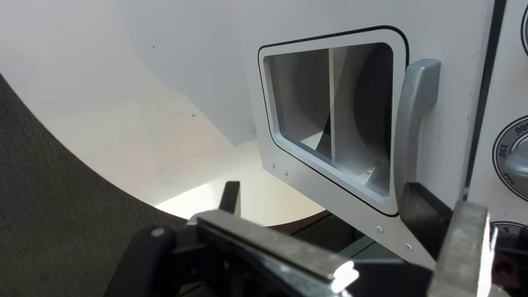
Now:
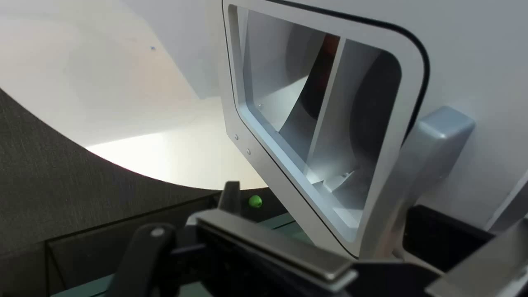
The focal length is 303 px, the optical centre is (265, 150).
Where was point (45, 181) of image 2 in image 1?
[109, 269]
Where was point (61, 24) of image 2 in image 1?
[129, 114]
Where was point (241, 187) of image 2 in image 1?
[287, 220]
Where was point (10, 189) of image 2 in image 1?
[81, 283]
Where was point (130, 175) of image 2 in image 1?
hidden
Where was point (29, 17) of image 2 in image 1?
[109, 114]
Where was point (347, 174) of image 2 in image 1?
[370, 171]
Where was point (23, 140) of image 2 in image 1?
[88, 233]
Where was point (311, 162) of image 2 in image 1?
[336, 165]
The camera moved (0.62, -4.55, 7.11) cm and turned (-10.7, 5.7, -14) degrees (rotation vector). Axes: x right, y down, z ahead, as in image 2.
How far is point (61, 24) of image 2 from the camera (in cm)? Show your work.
In image 1: (129, 114)
Lens distortion: small
Without the rotation = (129, 114) rotated by (10.7, -5.7, 14) degrees = (104, 12)
Disparity in x = 104 - 61 = 43 px
Pixels from centre = 104 - 265 = -161 px
Depth = (focal length * move right - pixels from centre * move ahead) / disparity = (303 * 0.62 - (-161) * 7.11) / 43 = (187.86 - (-1144.71)) / 43 = 1332.57 / 43 = 31.0 cm
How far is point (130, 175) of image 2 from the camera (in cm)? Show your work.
In image 1: hidden, so can't triangulate
Depth ≈ 136.4 cm
